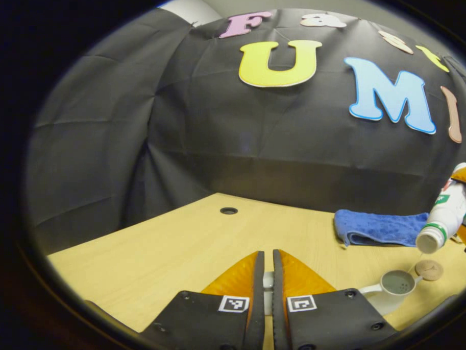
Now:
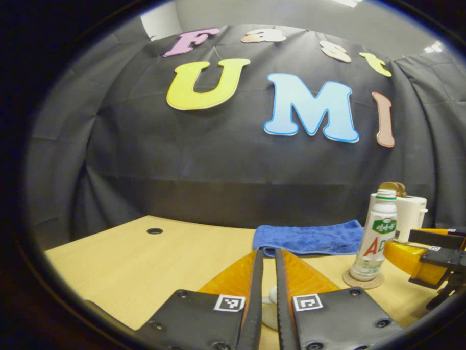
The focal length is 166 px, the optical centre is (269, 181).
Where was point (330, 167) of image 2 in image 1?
[410, 157]
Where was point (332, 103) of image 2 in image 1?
[409, 92]
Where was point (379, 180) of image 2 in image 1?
[447, 175]
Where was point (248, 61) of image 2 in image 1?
[319, 43]
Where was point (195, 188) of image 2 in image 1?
[276, 167]
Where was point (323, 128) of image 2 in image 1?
[405, 116]
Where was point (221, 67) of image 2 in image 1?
[292, 47]
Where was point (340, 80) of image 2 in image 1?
[411, 70]
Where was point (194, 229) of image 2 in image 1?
[271, 209]
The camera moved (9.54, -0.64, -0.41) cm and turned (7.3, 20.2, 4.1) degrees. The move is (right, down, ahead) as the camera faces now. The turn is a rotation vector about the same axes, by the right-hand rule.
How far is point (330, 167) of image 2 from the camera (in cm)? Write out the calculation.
In image 1: (410, 157)
Lens distortion: too large to triangulate
Estimated depth ≈ 61.6 cm
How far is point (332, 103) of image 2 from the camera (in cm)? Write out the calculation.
In image 1: (409, 92)
Lens distortion: too large to triangulate
Estimated depth ≈ 59.5 cm
